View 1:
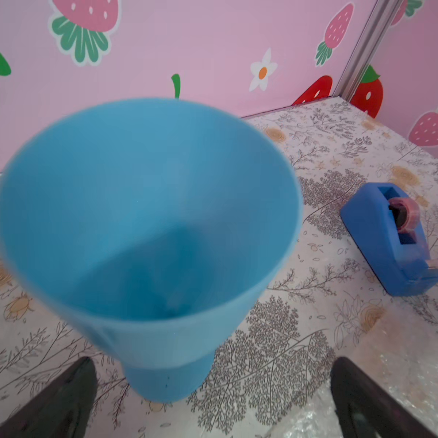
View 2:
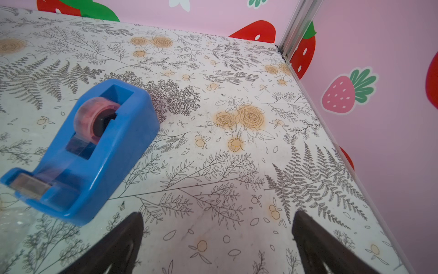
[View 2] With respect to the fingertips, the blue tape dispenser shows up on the left side of the frame.
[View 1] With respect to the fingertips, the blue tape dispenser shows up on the right side of the frame.
